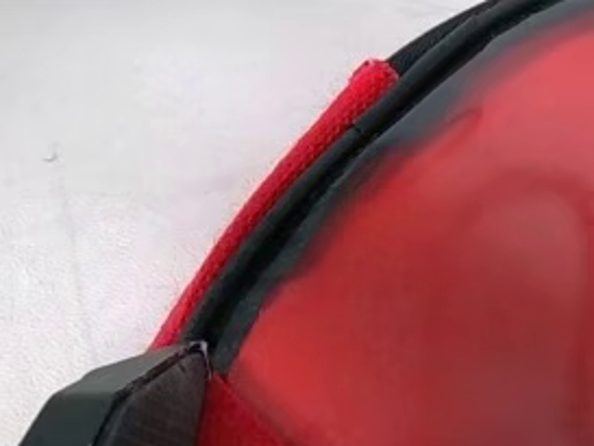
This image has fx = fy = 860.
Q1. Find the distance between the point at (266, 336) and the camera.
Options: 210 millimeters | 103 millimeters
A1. 103 millimeters

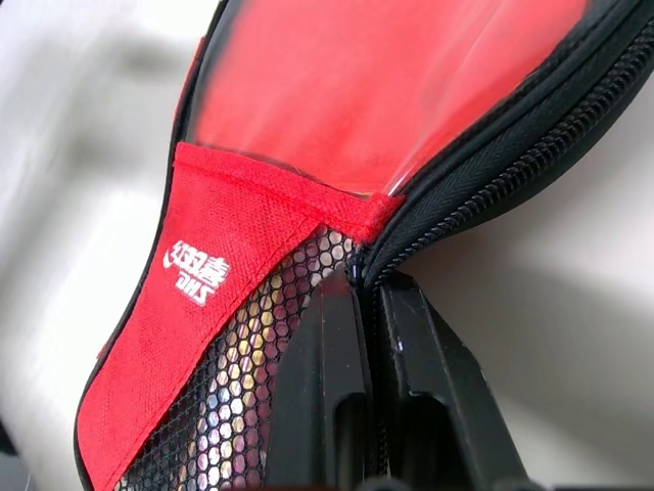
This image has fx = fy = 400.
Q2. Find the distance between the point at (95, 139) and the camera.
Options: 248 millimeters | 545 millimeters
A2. 248 millimeters

